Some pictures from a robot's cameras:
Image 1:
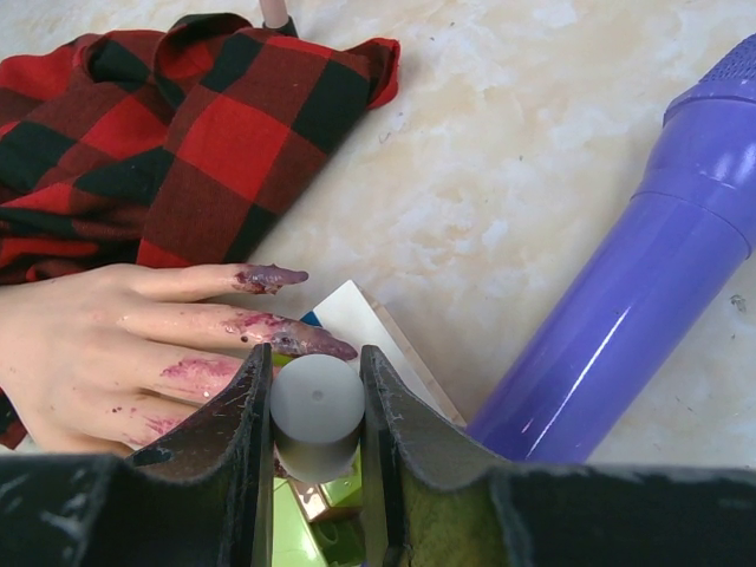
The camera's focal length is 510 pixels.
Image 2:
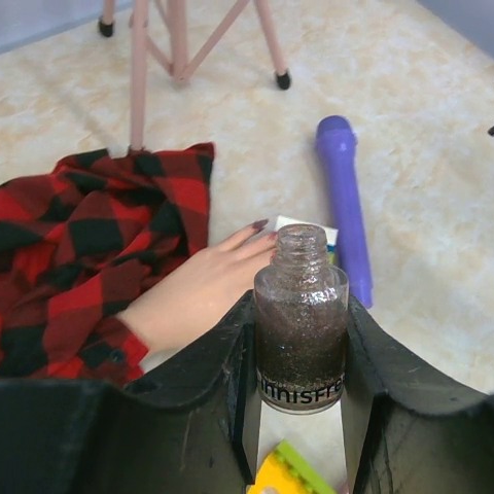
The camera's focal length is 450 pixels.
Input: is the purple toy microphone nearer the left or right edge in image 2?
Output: Right
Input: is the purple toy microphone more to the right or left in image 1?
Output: Right
